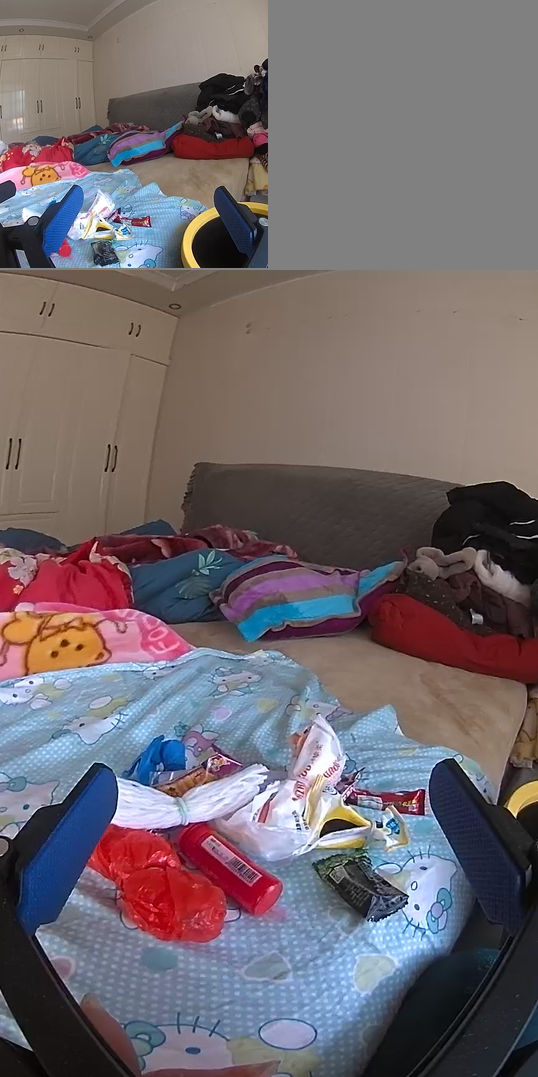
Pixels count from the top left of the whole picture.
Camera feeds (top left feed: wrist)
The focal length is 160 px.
Operator: Tell me the distance from the viewpoint to the yellow-rimmed black bin seen at (202, 222).
Robot: 29 centimetres
Operator: Tell me how far into the scene the red cushion seen at (212, 146) sits, measured from the camera.
Robot: 84 centimetres
Operator: Calculate the distance from the point at (131, 11) to the dark wrapper seen at (104, 253).
Robot: 309 centimetres
Operator: Is the dark wrapper seen at (104, 253) at less than 11 centimetres from the camera? Reply YES or NO.
Robot: NO
Operator: Taking depth into account, what's the distance between the red cushion seen at (212, 146) and the point at (65, 51)?
Robot: 326 centimetres
